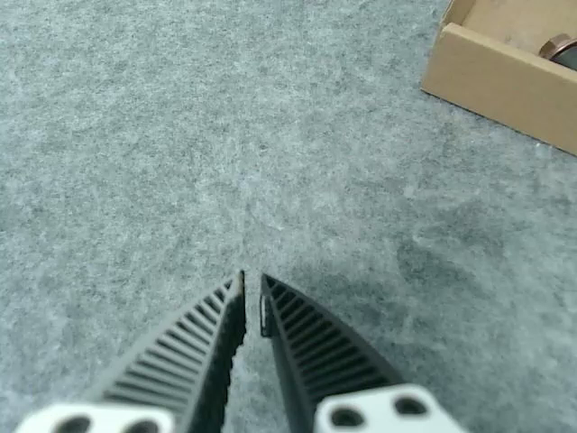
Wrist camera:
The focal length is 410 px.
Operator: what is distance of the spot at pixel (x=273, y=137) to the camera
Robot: approx. 19.8 cm
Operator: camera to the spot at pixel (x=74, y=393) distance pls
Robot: approx. 16.0 cm
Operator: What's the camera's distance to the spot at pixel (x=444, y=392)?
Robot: approx. 15.2 cm
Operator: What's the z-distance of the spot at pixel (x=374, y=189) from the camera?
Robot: approx. 18.5 cm
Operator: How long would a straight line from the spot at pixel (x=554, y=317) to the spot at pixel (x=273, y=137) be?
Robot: approx. 14.1 cm
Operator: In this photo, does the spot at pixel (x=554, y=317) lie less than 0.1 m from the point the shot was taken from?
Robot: no
